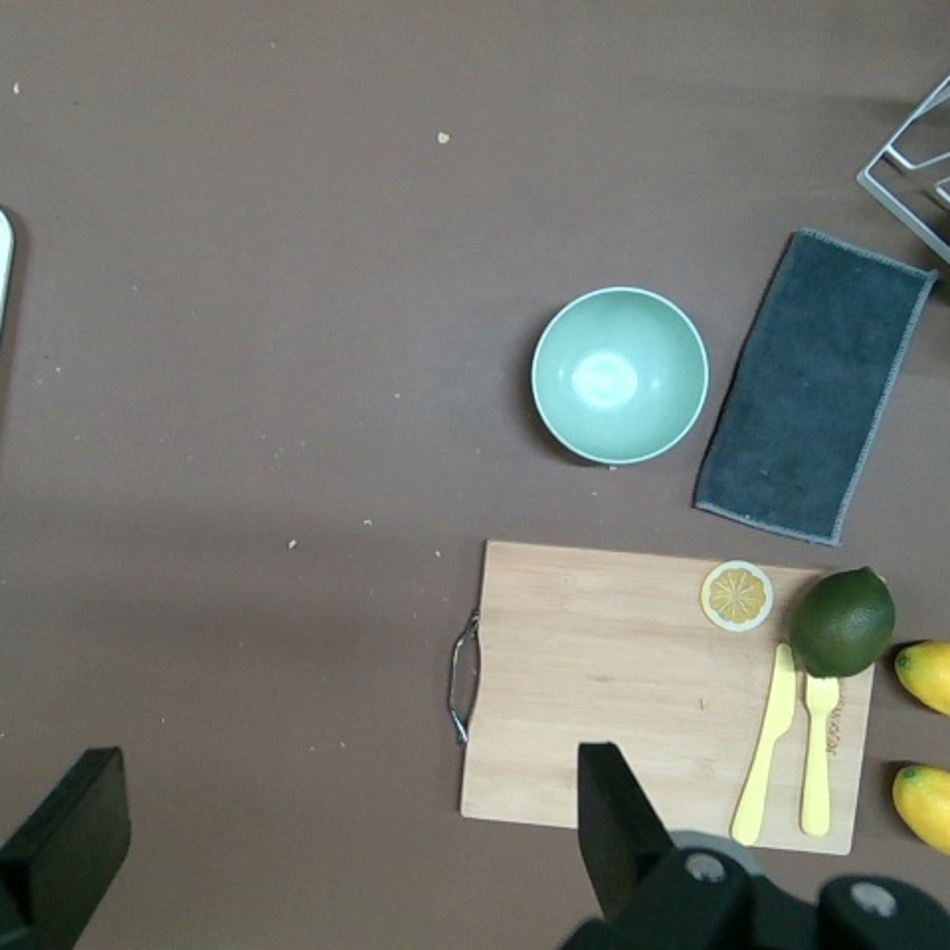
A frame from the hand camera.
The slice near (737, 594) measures 5.8cm across.
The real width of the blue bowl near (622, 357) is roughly 13.2cm.
